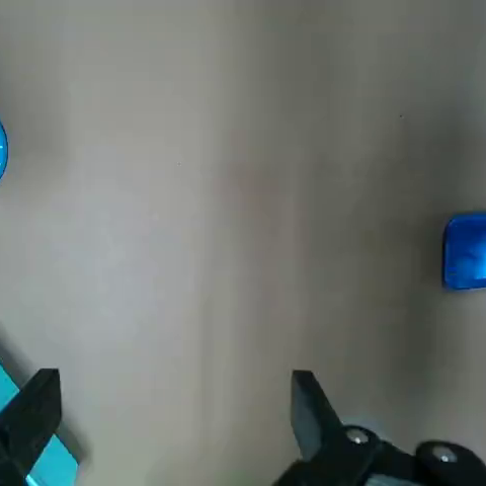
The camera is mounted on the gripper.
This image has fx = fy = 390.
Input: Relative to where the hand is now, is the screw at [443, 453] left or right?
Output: right
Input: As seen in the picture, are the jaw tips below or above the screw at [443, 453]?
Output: above
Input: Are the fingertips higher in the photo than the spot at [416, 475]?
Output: yes
